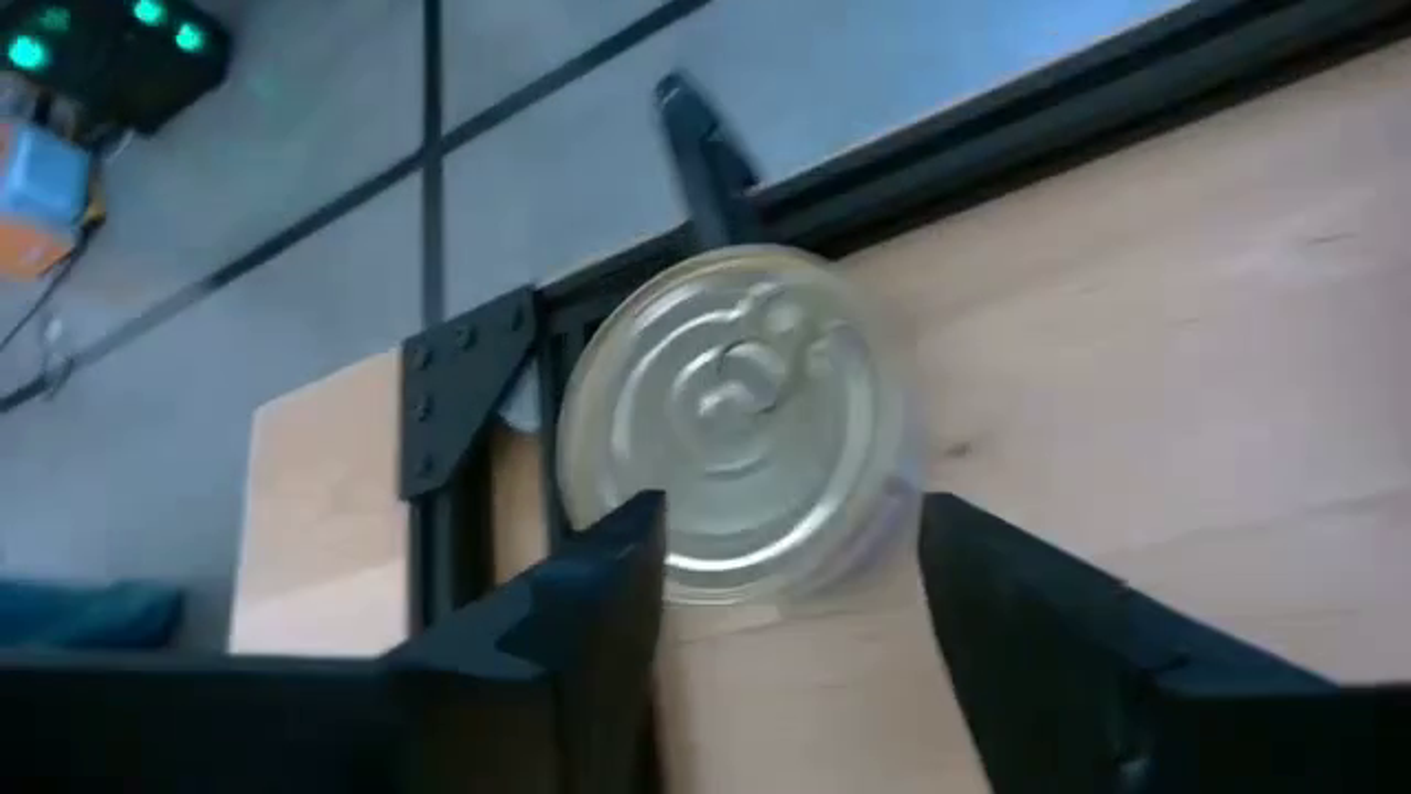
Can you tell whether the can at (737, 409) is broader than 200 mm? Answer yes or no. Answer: No.
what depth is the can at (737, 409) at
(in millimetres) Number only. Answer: 174
